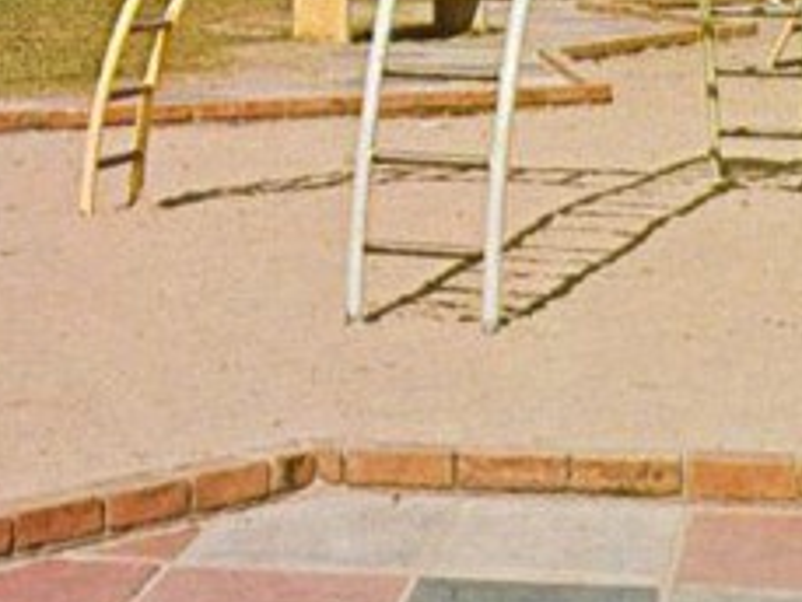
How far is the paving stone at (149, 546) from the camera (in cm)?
576.2
